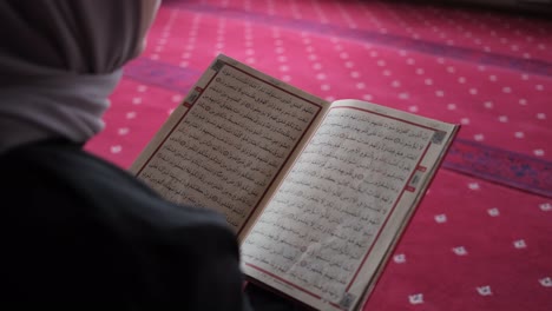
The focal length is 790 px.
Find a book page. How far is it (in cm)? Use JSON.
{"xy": [228, 140], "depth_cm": 88.8}
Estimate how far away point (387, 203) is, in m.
0.800
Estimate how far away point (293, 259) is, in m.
0.806
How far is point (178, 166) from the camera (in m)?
0.874
